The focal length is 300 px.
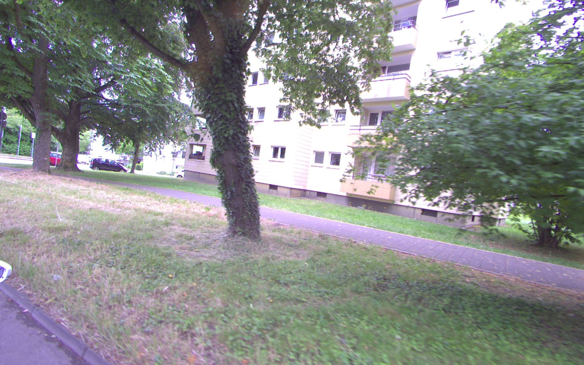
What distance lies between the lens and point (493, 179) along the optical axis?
266 cm

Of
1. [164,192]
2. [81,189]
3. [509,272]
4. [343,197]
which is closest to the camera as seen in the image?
[509,272]

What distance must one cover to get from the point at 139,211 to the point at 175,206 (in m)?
2.19

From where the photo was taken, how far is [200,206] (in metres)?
10.1

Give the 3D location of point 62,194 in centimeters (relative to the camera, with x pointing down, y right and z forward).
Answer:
(10, -663, 863)

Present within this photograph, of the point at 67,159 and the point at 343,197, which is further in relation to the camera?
the point at 67,159

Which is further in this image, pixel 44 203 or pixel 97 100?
pixel 97 100

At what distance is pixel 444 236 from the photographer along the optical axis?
9.88 metres

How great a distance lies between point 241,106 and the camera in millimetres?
5186

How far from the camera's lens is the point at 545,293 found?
16.1ft

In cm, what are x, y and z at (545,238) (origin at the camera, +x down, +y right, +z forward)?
(160, 888, 1058)

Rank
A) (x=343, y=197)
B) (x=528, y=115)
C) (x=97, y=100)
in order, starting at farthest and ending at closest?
1. (x=97, y=100)
2. (x=343, y=197)
3. (x=528, y=115)

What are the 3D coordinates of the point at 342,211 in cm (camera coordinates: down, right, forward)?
(96, 239, 1462)

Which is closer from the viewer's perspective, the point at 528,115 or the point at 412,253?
the point at 528,115

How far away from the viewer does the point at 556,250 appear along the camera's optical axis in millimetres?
9950

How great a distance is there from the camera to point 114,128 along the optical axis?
24925 mm

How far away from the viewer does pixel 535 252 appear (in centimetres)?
944

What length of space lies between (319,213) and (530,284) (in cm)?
727

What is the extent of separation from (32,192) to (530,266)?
12639mm

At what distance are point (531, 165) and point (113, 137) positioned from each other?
1087 inches

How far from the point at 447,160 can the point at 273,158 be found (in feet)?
59.6

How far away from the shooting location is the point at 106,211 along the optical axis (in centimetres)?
678

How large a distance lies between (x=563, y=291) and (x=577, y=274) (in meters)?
2.08
